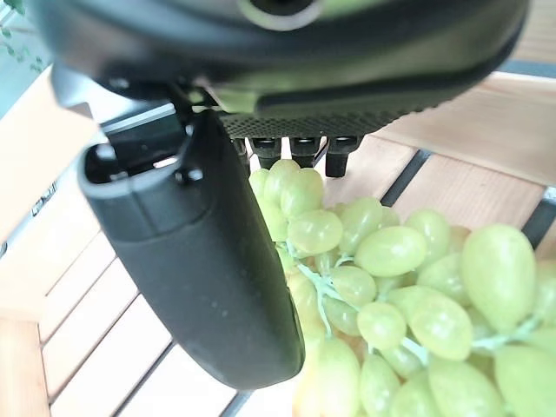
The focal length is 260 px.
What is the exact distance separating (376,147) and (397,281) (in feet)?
0.318

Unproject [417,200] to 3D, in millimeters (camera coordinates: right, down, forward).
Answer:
(82, -9, 151)

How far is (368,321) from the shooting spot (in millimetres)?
104

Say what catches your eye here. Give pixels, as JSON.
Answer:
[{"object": "grapes", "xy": [392, 286]}]

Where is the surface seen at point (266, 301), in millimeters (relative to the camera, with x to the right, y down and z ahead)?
(-3, 22, 67)

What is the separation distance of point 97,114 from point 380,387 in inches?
4.97

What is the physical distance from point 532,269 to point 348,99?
8.9 centimetres

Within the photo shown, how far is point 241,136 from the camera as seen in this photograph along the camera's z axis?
83mm

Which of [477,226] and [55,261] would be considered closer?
[477,226]

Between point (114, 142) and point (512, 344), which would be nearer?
point (114, 142)

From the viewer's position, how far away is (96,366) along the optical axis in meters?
0.215

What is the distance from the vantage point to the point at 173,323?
0.062 metres

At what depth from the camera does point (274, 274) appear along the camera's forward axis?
0.069m

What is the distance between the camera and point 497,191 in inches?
5.21

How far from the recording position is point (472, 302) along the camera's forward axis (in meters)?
0.095

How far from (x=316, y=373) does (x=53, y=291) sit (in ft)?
1.041

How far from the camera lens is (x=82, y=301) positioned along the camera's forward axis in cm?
25.8

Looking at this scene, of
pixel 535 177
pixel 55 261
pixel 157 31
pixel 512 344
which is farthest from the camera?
pixel 55 261
